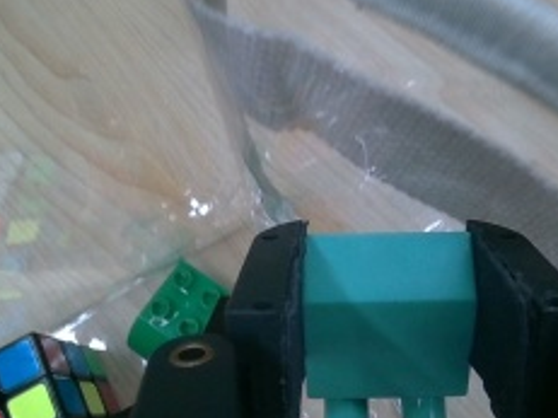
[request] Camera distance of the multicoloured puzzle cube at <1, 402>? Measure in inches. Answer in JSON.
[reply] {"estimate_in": 7.8}
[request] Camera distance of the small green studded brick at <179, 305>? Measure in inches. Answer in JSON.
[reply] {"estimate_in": 9.6}
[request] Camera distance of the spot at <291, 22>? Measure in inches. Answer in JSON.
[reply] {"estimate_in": 12.6}
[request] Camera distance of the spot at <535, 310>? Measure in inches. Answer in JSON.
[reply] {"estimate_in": 2.7}
